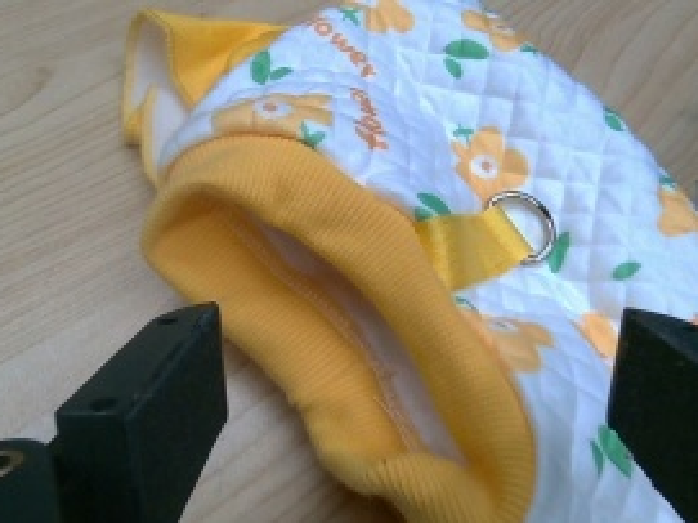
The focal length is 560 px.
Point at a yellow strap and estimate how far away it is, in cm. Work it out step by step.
Position in the image: (475, 243)
Opposite edges: (463, 215), (488, 277)
Apparent size = √((488 - 463)² + (277 - 215)²) = 67 px
Real size ≈ 1.9 cm
Depth = focal length × real size / apparent size = 560 × 1.9 / 67 = 15.9 cm
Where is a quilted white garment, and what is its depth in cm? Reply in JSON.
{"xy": [405, 83], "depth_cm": 17.7}
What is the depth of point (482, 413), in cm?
11.3
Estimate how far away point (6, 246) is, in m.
0.158
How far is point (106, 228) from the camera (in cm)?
16.6
